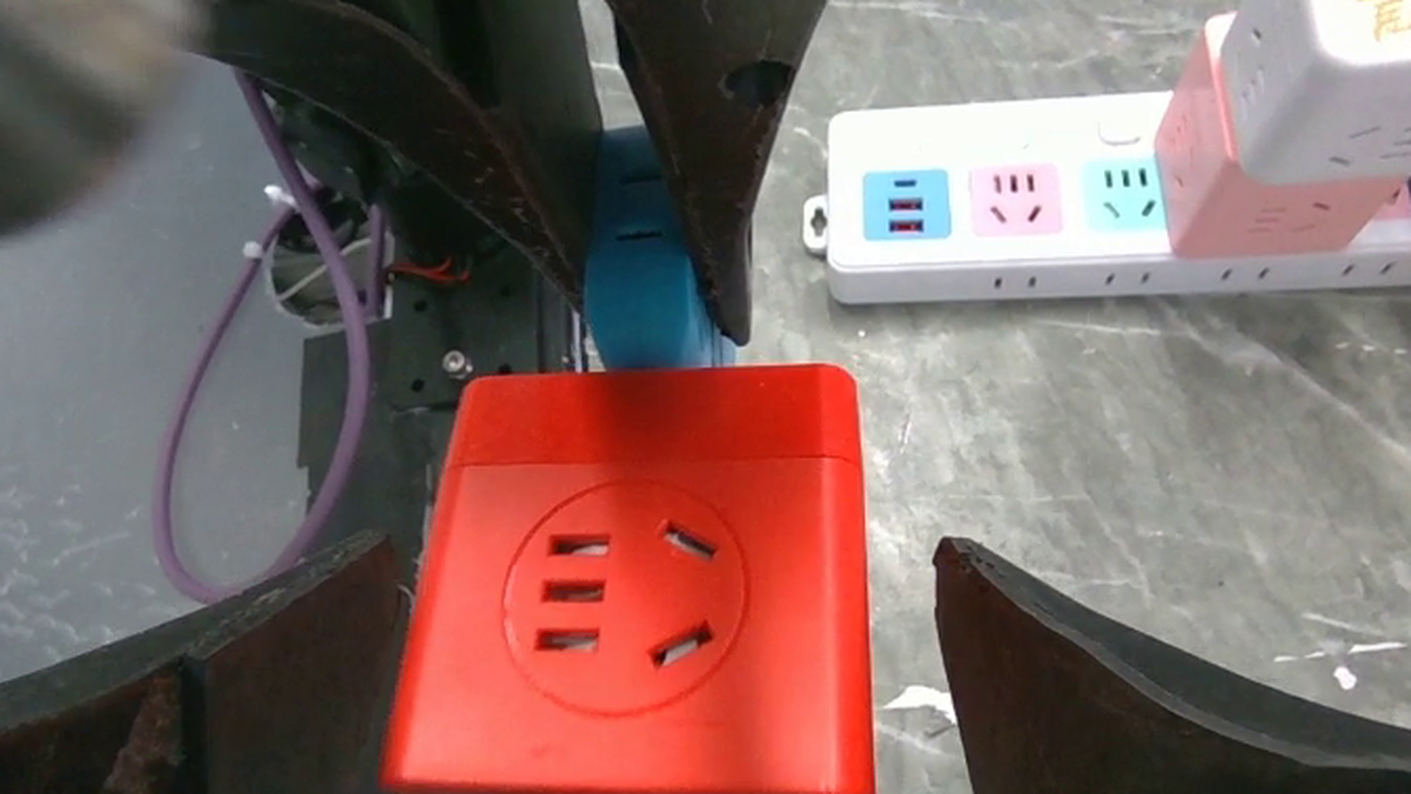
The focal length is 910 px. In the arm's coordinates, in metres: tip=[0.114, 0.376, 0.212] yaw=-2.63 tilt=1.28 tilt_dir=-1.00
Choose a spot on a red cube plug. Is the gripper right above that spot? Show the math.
Red cube plug: at (639, 616)
Spot straight below the gripper: (661, 557)
Gap right in the picture ≈ 0.005 m (as if seen from straight overhead; perspective puts the point's pixel left of the landing spot)
Gap up in the picture ≈ -0.017 m
Picture right, in the arm's axes = (cos(yaw), sin(yaw)) = (cos(-2.63), sin(-2.63)) = (-0.872, -0.490)
Picture up, in the arm's axes = (-sin(yaw), cos(yaw)) = (0.490, -0.872)
Move = gap right × picture right + gap up × picture up = 0.005 × (-0.872, -0.490) + (-0.017) × (0.490, -0.872) = (-0.013, 0.012) m
Target = tip + move = (0.114, 0.376) + (-0.013, 0.012) = (0.101, 0.388) m
Distance to move = √((-0.013)² + 0.012²) = 0.018 m
Lined up (within 0.02 m)? 0.018 < 0.02, so yes
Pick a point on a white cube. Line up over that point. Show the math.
White cube: at (1386, 47)
Spot straight below the gripper: (661, 557)
Gap right in the picture ≈ 0.169 m
Gap up in the picture ≈ 0.137 m
Picture right, in the arm's axes = (cos(yaw), sin(yaw)) = (cos(-2.63), sin(-2.63)) = (-0.872, -0.490)
Picture up, in the arm's axes = (-sin(yaw), cos(yaw)) = (0.490, -0.872)
Move = gap right × picture right + gap up × picture up = 0.169 × (-0.872, -0.490) + 0.137 × (0.490, -0.872) = (-0.080, -0.202) m
Target = tip + move = (0.114, 0.376) + (-0.080, -0.202) = (0.034, 0.174) m
Distance to move = √((-0.080)² + (-0.202)²) = 0.217 m
Lined up to begin with (within 0.02 m)? 0.217 ≥ 0.02, so no
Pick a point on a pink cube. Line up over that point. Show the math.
Pink cube: at (1262, 194)
Spot straight below the gripper: (661, 557)
Gap right in the picture ≈ 0.168 m
Gap up in the picture ≈ 0.150 m
Picture right, in the arm's axes = (cos(yaw), sin(yaw)) = (cos(-2.63), sin(-2.63)) = (-0.872, -0.490)
Picture up, in the arm's axes = (-sin(yaw), cos(yaw)) = (0.490, -0.872)
Move = gap right × picture right + gap up × picture up = 0.168 × (-0.872, -0.490) + 0.150 × (0.490, -0.872) = (-0.073, -0.213) m
Target = tip + move = (0.114, 0.376) + (-0.073, -0.213) = (0.041, 0.163) m
Distance to move = √((-0.073)² + (-0.213)²) = 0.225 m
Lined up to begin with (within 0.02 m)? 0.225 ≥ 0.02, so no
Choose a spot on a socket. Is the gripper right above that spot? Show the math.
Socket: at (1048, 261)
Spot straight below the gripper: (661, 557)
Gap right in the picture ≈ 0.109 m
Gap up in the picture ≈ 0.160 m
Picture right, in the arm's axes = (cos(yaw), sin(yaw)) = (cos(-2.63), sin(-2.63)) = (-0.872, -0.490)
Picture up, in the arm's axes = (-sin(yaw), cos(yaw)) = (0.490, -0.872)
Move = gap right × picture right + gap up × picture up = 0.109 × (-0.872, -0.490) + 0.160 × (0.490, -0.872) = (-0.017, -0.193) m
Target = tip + move = (0.114, 0.376) + (-0.017, -0.193) = (0.097, 0.183) m
Distance to move = √((-0.017)² + (-0.193)²) = 0.194 m
Lined up (within 0.02 m)? 0.194 ≥ 0.02, so no
